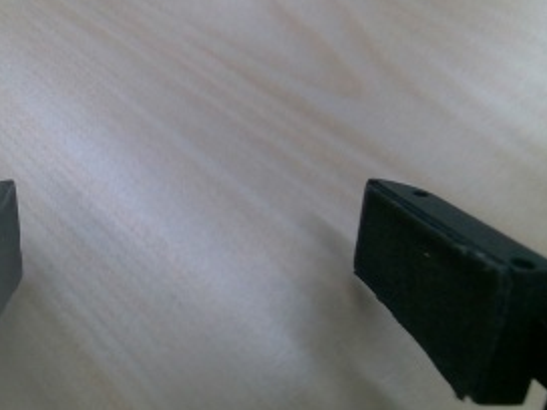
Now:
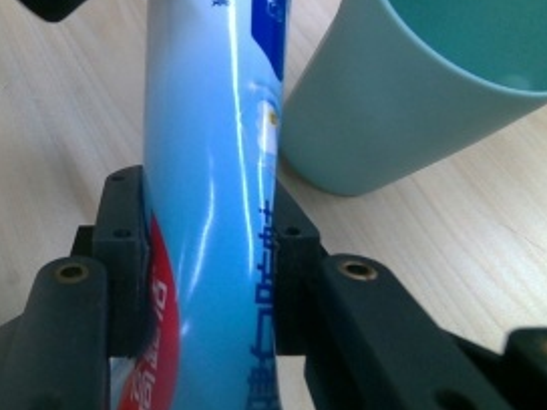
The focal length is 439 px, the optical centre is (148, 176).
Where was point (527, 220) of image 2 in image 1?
out of view
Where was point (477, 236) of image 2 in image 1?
out of view
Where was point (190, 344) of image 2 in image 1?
out of view
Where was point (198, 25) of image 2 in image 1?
out of view
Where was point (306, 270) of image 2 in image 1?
on the gripper
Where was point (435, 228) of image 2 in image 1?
out of view
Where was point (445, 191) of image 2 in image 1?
out of view
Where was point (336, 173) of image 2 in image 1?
out of view
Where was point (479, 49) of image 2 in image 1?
out of view
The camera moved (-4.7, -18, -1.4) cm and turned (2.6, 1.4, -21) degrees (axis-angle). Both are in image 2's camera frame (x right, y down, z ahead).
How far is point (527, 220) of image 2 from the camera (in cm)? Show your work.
In image 1: out of view, so can't triangulate
Estimated depth ≈ 24.9 cm
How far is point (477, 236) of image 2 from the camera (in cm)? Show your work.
In image 1: out of view, so can't triangulate
Estimated depth ≈ 23.8 cm
